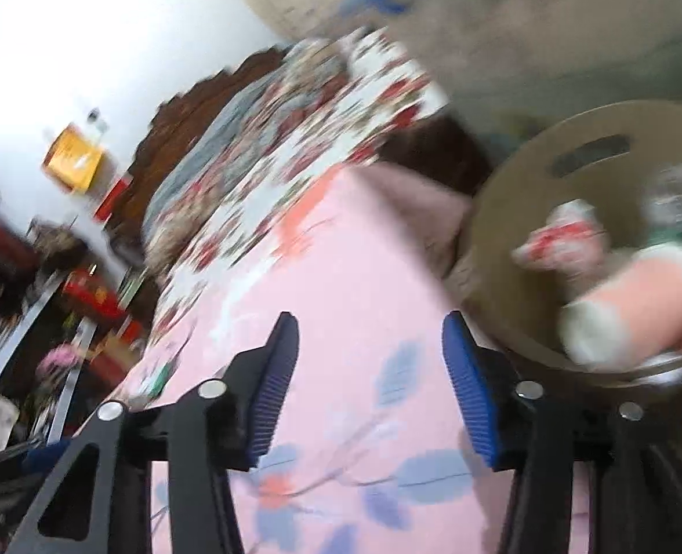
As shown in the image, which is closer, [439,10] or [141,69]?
[439,10]

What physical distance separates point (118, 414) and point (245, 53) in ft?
8.460

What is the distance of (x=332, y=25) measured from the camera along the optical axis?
1517 millimetres

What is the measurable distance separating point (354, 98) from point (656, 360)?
3.658ft

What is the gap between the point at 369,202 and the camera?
35.9 cm

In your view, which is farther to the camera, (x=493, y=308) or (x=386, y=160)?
(x=386, y=160)

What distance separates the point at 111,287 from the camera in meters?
2.143

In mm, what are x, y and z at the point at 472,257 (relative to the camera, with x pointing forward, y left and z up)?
(224, -86, 12)

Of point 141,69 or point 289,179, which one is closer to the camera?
point 289,179

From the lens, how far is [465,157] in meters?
0.559

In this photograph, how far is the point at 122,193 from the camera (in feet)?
6.742

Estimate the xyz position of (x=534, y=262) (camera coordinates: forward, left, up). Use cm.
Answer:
(22.8, -13.7, 0.8)

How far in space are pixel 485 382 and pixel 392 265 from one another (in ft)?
0.585

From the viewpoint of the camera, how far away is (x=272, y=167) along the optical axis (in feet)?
3.897

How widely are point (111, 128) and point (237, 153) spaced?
1.244 metres

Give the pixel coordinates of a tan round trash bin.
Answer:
[502, 270]

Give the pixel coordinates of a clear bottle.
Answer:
(673, 200)

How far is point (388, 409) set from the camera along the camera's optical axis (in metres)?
0.184

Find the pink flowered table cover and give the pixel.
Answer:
(357, 329)

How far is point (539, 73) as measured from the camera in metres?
0.264
